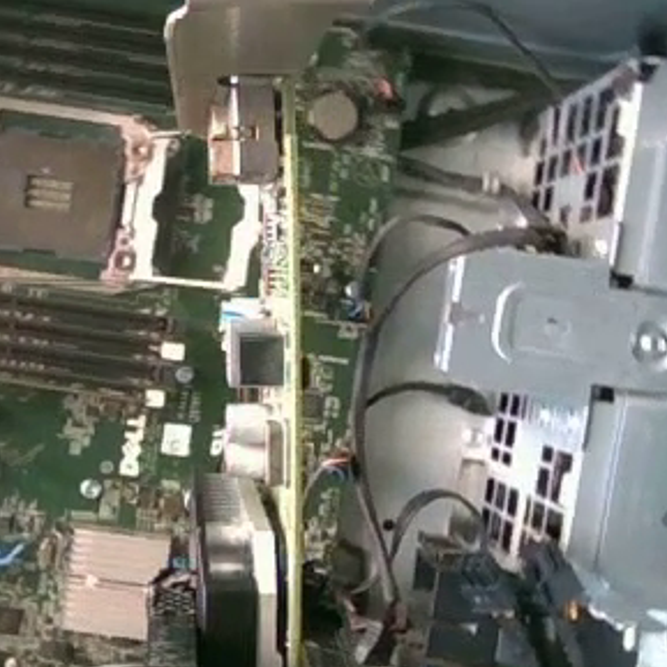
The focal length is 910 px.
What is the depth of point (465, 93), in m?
0.402
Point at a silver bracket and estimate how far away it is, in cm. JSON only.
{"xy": [538, 326], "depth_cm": 31.1}
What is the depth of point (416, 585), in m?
0.345
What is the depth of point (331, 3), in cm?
12.5
